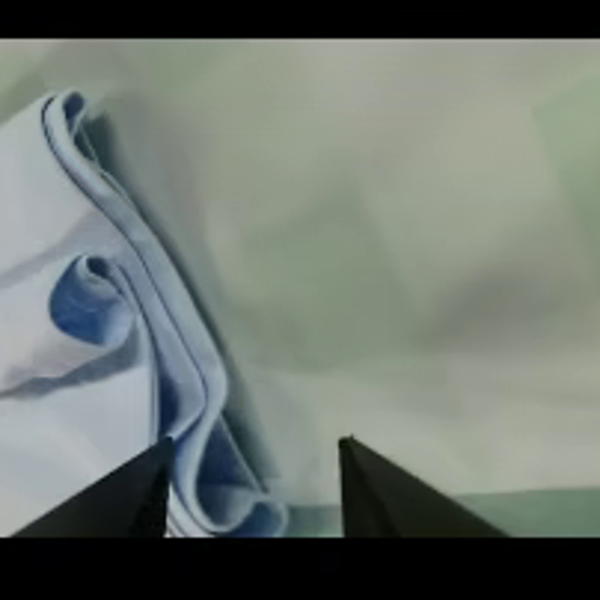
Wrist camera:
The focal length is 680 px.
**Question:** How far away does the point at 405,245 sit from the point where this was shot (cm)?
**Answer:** 17.9

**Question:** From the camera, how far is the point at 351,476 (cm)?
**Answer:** 17.8

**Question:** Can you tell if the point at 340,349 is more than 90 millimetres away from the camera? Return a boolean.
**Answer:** True

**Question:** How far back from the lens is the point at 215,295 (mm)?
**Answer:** 221

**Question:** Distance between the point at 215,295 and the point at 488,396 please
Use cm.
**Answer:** 9.0

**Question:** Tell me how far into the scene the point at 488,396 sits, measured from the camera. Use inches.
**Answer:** 7.2

